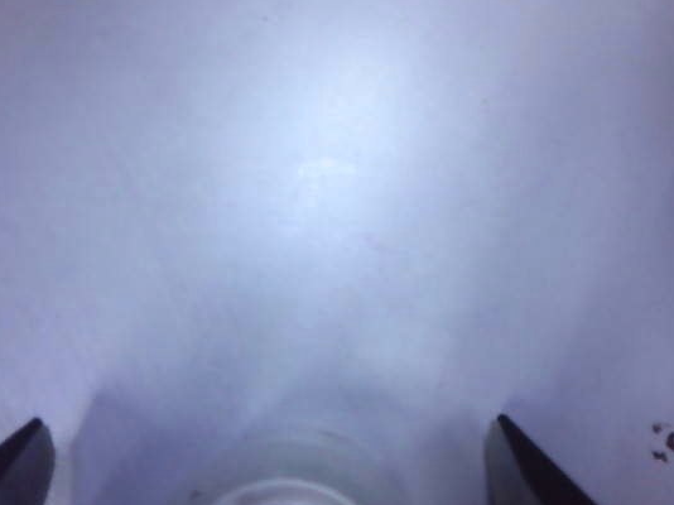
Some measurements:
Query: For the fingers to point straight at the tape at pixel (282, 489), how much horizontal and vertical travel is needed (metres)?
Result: right 0.001m; down 0.018m
